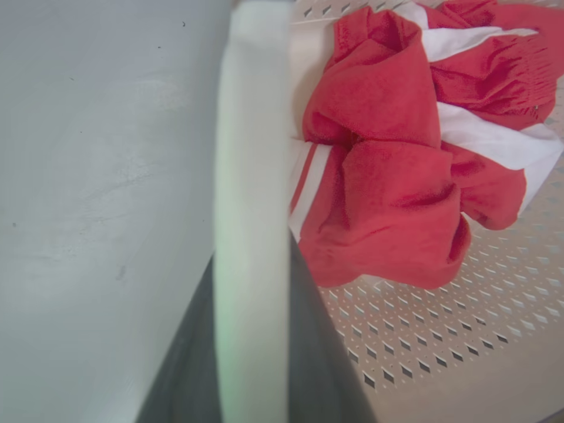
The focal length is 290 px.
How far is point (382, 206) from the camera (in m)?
0.152
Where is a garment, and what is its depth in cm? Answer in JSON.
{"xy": [432, 147], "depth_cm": 16.4}
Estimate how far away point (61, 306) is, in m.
0.229
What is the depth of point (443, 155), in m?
0.161
